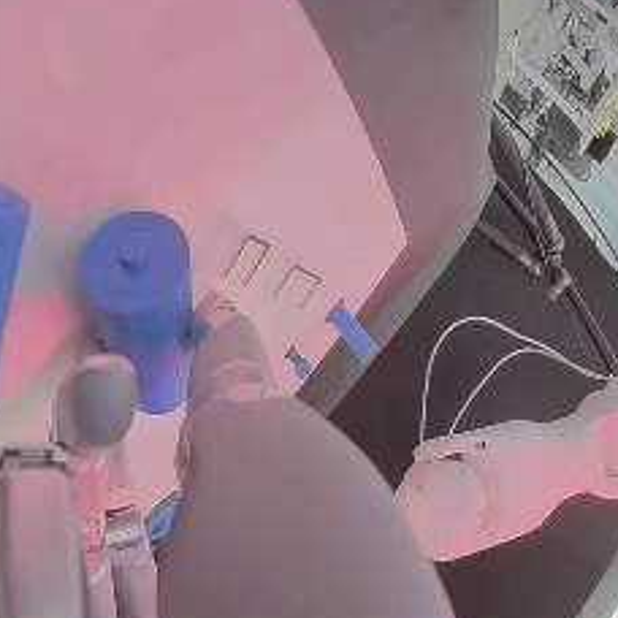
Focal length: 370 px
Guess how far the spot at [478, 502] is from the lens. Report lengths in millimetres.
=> It's 401 mm away.
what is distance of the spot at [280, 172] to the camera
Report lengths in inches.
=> Close to 6.4 in.
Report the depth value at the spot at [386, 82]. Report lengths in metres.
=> Roughly 0.193 m from the viewpoint.
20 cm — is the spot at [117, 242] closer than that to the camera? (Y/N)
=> Y.
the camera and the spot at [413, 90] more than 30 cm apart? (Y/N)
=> N.
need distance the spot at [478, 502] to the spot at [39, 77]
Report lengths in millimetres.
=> Around 478 mm.
